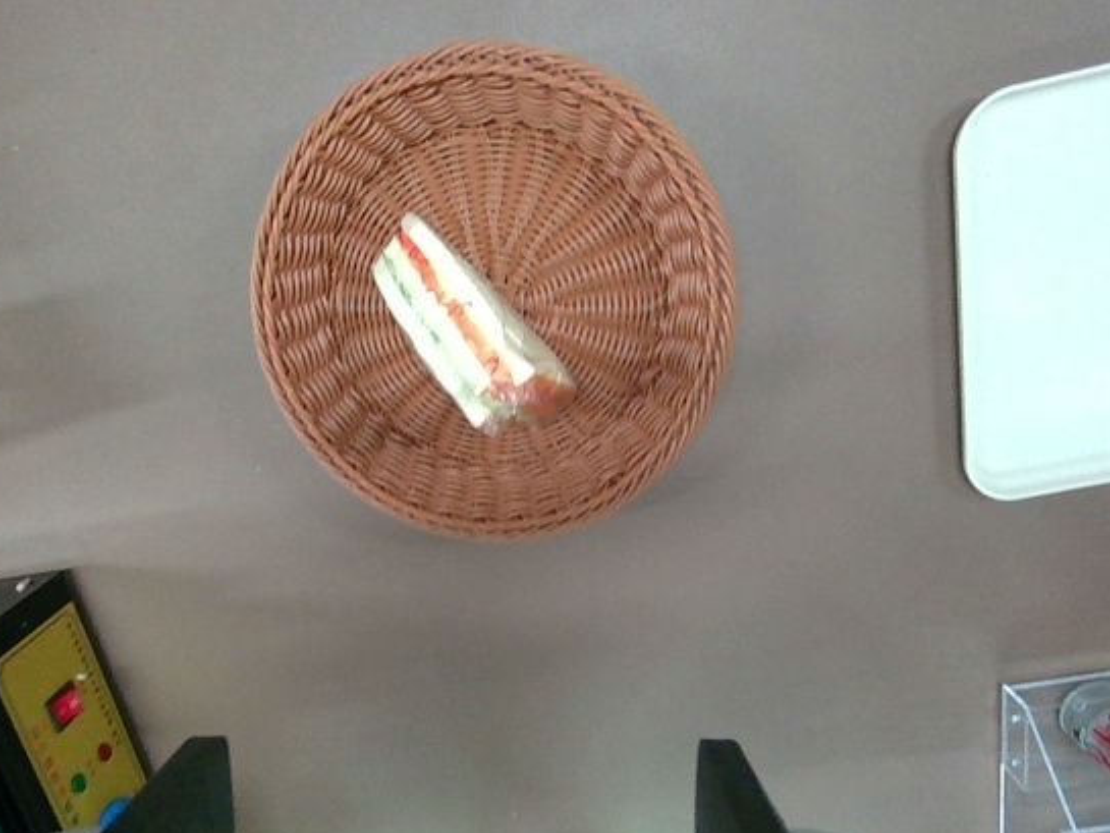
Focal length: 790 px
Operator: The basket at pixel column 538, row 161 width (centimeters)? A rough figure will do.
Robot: 29cm
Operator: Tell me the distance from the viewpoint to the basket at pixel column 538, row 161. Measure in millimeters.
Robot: 487mm
